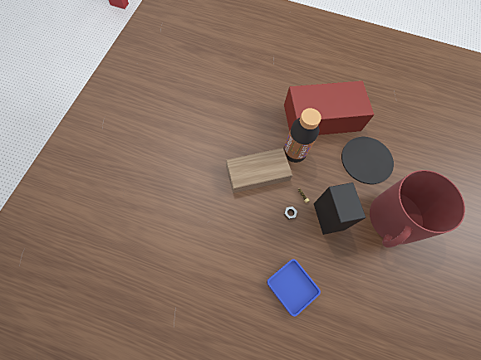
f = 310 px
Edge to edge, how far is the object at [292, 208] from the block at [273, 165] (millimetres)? 48
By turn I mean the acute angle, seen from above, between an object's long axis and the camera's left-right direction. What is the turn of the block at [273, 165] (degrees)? 14
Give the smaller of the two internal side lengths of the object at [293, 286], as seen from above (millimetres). 54
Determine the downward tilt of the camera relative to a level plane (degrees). 69
